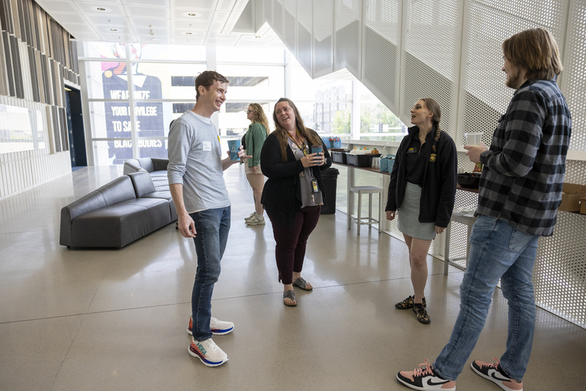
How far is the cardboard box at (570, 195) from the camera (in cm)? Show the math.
Edges: (575, 183), (570, 212)
True size ≈ 18.8 cm
Size in pixels = √((575 − 570)² + (212 − 183)²) = 29 px
Focal length ≈ 390 px
Depth = focal length × true size ÷ size in pixels = 390 × 18.8 ÷ 29 = 252.8 cm
